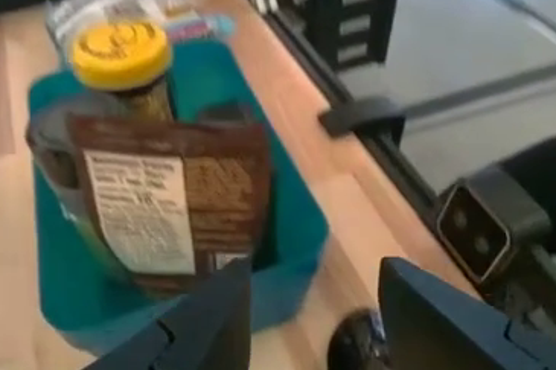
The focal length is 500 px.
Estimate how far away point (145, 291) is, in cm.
23.8
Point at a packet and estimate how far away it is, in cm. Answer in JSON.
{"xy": [116, 5], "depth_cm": 39.6}
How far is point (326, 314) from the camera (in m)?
0.266
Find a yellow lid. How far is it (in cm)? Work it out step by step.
Pixel: (121, 57)
Endpoints: (71, 61), (170, 48)
Size in the image = √((170 - 71)² + (61 - 48)²) = 100 px
Physical size ≈ 4.8 cm
Distance = focal length · physical size / size in the image = 500 · 4.8 / 100 = 24.0 cm
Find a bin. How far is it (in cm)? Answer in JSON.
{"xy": [297, 229], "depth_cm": 23.7}
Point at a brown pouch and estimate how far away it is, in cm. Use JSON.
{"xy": [169, 206], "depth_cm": 20.5}
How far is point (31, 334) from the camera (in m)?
0.263
